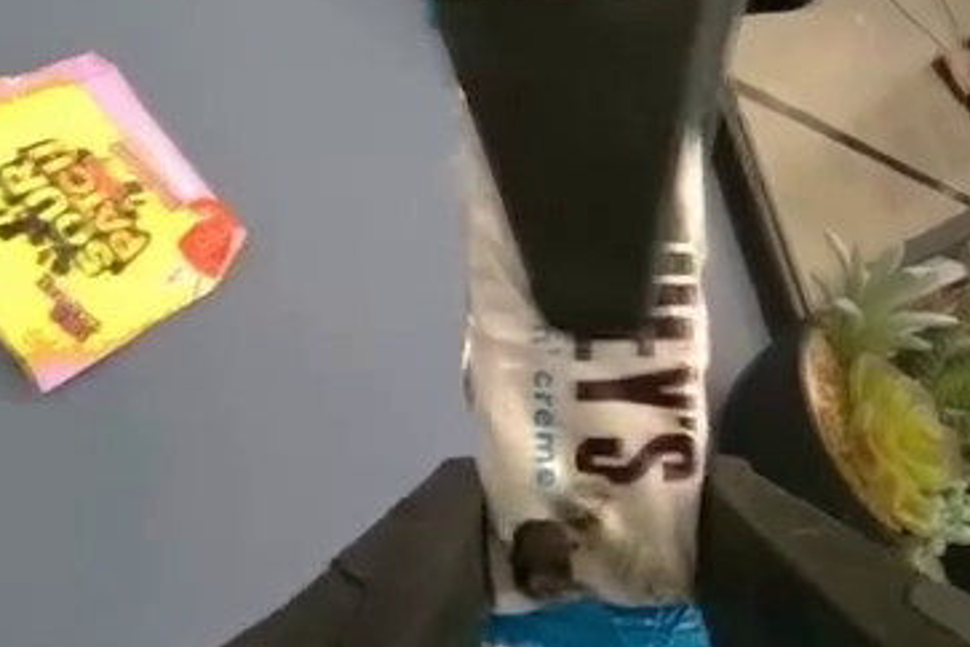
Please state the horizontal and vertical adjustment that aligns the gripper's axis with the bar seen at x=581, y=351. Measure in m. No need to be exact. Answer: left 0.00 / up 0.02
